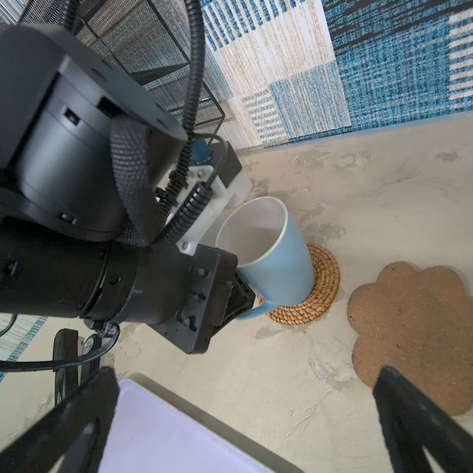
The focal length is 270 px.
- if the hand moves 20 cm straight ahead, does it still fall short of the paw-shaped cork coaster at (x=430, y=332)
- no
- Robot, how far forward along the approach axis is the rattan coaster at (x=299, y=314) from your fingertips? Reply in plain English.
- Roughly 17.2 cm.
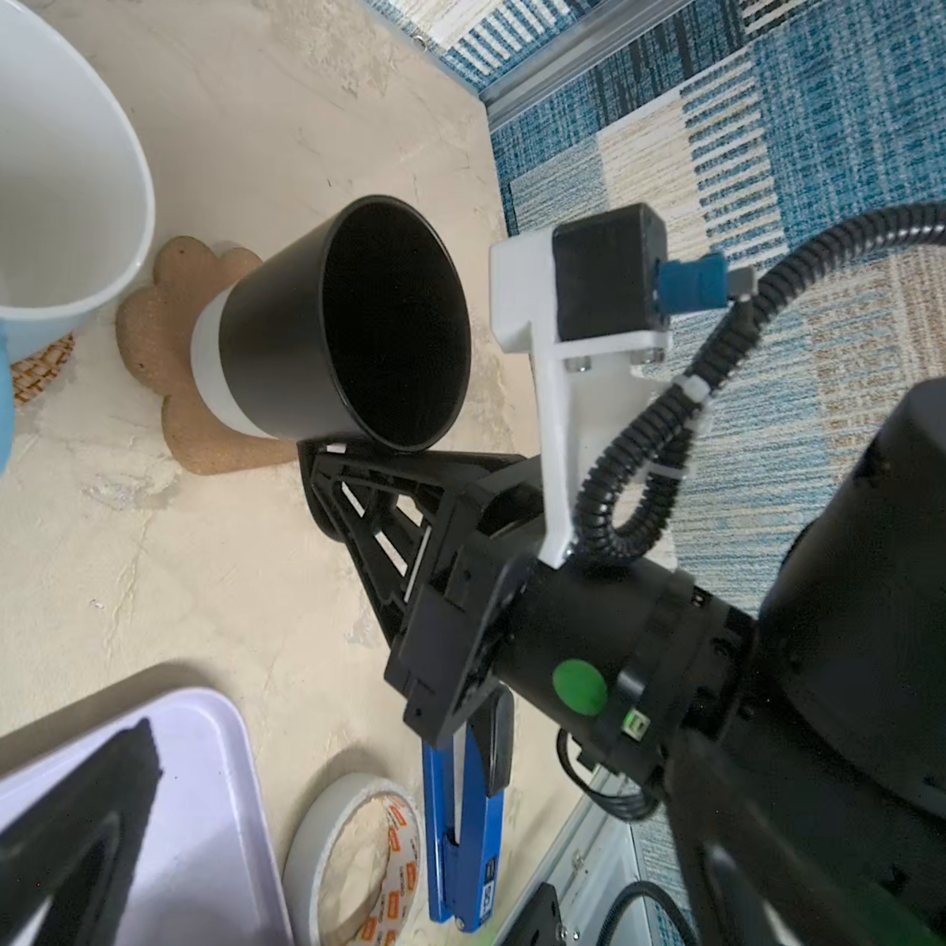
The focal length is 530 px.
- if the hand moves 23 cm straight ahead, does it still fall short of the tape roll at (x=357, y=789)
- no
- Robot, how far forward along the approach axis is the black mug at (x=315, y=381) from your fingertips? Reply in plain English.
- Roughly 12.0 cm.
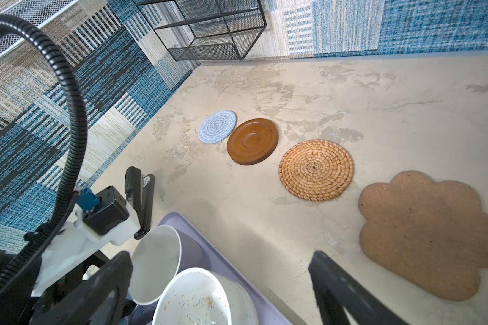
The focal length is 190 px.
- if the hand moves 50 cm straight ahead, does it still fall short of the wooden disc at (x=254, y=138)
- no
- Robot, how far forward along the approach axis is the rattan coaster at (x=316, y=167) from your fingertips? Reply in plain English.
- Roughly 19.6 cm.
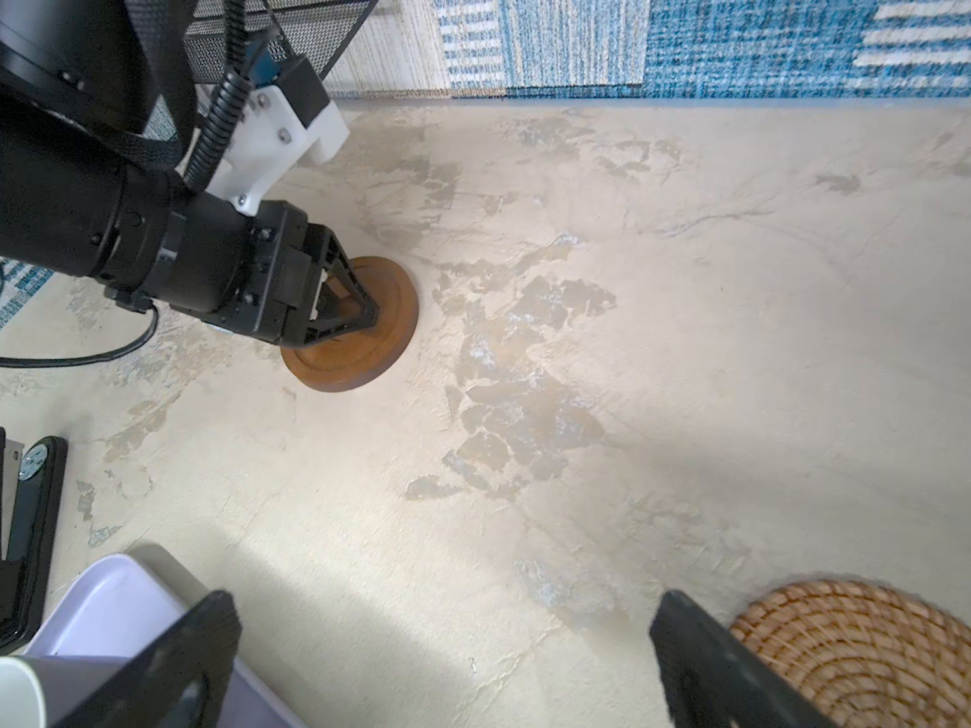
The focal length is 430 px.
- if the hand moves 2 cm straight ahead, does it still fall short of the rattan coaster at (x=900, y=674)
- yes
